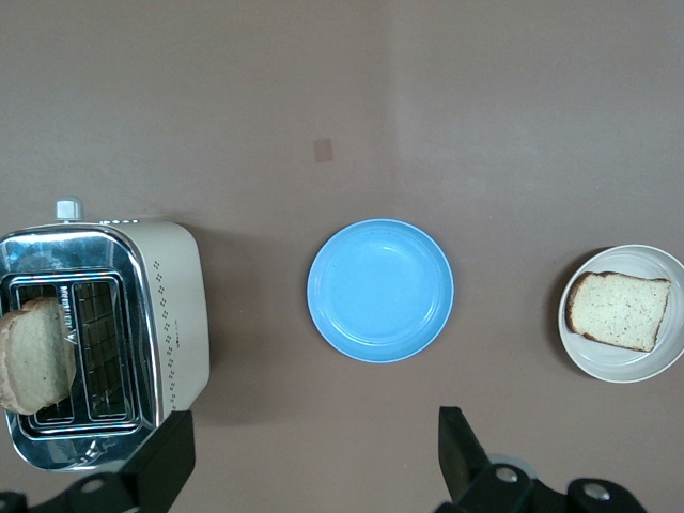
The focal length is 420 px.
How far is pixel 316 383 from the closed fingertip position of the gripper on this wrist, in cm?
44.9

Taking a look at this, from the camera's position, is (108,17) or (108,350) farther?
(108,17)

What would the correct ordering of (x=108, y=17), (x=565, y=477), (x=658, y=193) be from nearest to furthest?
(x=108, y=17)
(x=658, y=193)
(x=565, y=477)

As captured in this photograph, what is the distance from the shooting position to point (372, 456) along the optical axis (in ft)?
2.008

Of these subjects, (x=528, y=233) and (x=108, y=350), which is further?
(x=528, y=233)

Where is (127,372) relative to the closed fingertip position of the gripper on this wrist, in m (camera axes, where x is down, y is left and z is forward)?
(0.048, 0.206, 0.243)

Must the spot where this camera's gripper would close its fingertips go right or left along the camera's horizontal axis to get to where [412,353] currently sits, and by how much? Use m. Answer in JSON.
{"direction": "right", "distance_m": 0.102}

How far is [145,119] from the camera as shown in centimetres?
54.9

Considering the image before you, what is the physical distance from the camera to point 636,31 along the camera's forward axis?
0.551m

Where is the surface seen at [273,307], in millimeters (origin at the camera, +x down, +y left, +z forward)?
(65, 102, 583)

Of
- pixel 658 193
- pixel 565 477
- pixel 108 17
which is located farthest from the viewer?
pixel 565 477

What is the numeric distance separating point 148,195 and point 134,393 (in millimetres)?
275

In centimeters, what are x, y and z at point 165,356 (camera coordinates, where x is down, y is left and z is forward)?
(9.8, 18.6, 42.4)

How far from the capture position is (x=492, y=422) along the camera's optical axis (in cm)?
61.0

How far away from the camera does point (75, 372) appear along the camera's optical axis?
15.95 inches

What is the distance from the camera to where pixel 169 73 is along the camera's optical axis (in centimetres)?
54.3

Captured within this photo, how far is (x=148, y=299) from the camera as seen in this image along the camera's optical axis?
1.319ft

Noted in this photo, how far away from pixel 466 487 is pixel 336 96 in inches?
20.64

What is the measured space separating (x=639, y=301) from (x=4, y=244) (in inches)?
29.94

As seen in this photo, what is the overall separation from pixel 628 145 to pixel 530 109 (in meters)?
0.148

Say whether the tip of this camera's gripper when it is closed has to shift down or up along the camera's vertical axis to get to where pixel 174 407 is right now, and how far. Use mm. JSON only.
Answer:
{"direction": "down", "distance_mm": 97}

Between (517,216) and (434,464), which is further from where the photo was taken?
(434,464)

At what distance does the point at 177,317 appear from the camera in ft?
1.517

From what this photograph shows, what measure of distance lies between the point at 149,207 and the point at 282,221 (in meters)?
0.183

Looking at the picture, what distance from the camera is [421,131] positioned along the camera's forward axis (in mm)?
560

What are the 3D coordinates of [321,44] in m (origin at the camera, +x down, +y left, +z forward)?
(-0.286, 0.032, 0.543)

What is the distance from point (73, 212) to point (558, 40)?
2.084 ft
